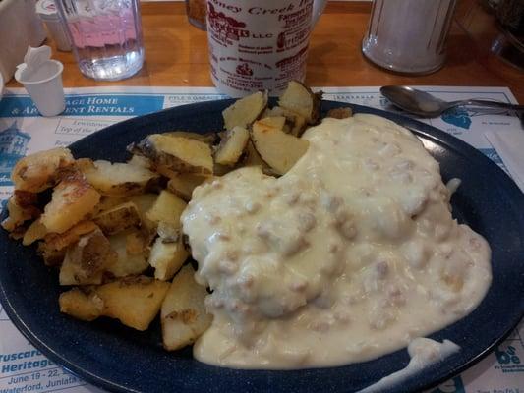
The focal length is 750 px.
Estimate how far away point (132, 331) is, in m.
0.362
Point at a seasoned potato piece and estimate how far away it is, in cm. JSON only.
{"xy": [184, 311], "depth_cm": 35.8}
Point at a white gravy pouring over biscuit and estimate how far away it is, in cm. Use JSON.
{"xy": [331, 253], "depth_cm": 36.4}
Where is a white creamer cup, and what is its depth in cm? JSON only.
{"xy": [44, 86], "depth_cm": 48.3}
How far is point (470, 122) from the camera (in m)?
0.504
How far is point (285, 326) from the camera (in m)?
0.355
